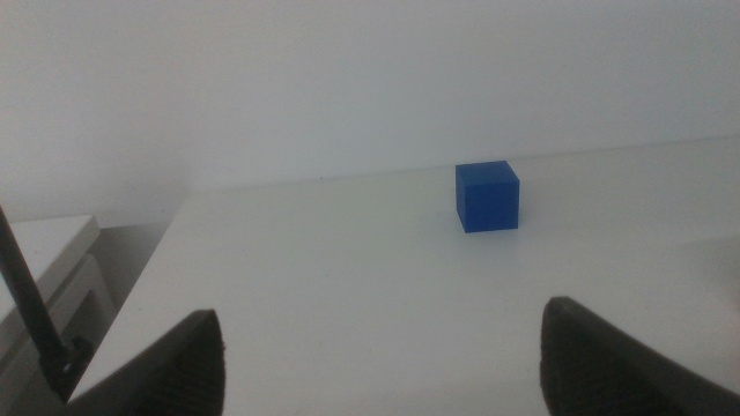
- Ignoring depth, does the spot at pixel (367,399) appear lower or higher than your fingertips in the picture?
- In the picture, the spot at pixel (367,399) appears lower than the fingertips.
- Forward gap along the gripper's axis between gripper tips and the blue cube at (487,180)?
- Looks like 35.3 centimeters.
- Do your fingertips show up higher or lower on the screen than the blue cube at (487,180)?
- In the picture, the fingertips appear lower than the blue cube at (487,180).
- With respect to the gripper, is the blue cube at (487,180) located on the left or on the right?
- Easy: right.
